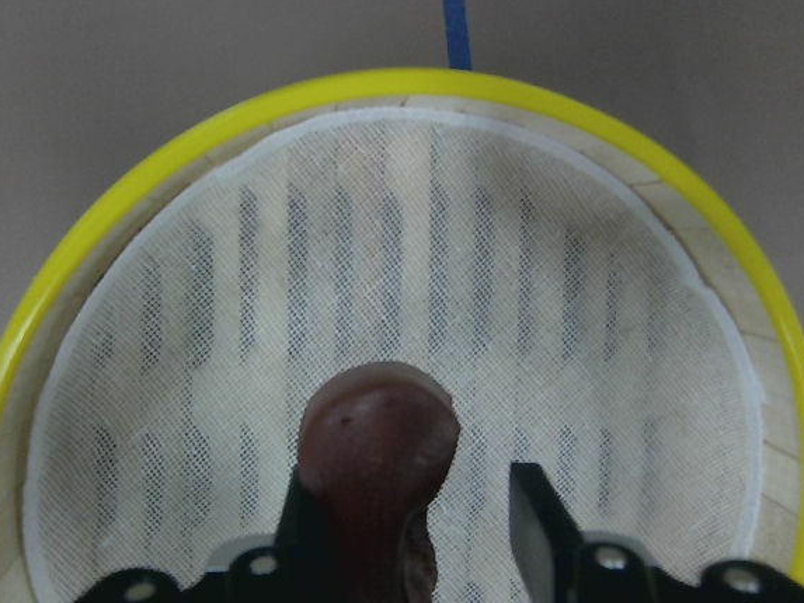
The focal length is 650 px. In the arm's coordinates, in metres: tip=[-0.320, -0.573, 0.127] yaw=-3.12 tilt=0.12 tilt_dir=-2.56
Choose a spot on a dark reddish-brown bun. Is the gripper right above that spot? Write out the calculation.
Dark reddish-brown bun: at (379, 442)
Going straight down, the gripper lands at: (416, 501)
Gap right in the picture ≈ -0.012 m
Gap up in the picture ≈ 0.022 m
Picture right, in the arm's axes = (cos(yaw), sin(yaw)) = (cos(-3.12), sin(-3.12)) = (-1.000, -0.022)
Picture up, in the arm's axes = (-sin(yaw), cos(yaw)) = (0.022, -1.000)
Move = gap right × picture right + gap up × picture up = -0.012 × (-1.000, -0.022) + 0.022 × (0.022, -1.000) = (0.012, -0.022) m
New position = tip + move = (-0.320, -0.573) + (0.012, -0.022) = (-0.308, -0.595) m
Length of the move = √(0.012² + (-0.022)²) = 0.025 m
Lined up (within 0.02 m)? 0.025 ≥ 0.02, so no
